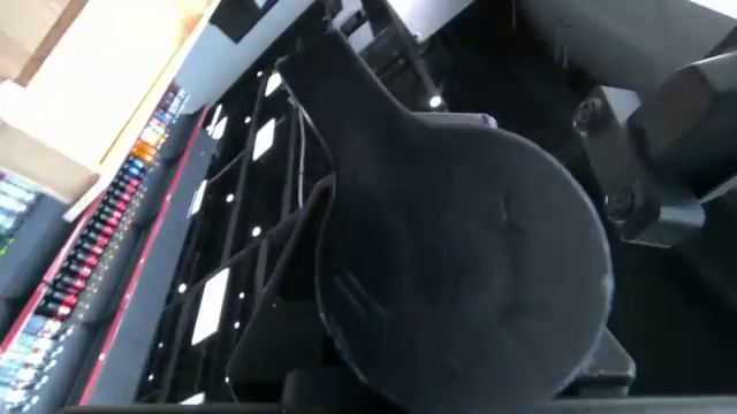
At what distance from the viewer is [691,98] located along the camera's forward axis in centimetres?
16.3

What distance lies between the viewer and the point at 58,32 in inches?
22.70

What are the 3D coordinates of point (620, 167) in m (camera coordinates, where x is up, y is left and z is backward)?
(0.019, -0.126, -0.185)

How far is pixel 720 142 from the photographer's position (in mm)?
158

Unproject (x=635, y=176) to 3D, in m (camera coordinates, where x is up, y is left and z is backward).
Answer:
(0.014, -0.126, -0.175)

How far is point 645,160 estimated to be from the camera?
176 mm

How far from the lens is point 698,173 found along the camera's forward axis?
0.168 metres

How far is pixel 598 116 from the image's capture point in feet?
0.686

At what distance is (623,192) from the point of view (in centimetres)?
18.0

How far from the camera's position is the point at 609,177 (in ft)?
0.624

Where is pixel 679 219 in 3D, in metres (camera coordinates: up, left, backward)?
(-0.006, -0.135, -0.161)

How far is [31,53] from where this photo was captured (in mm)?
590
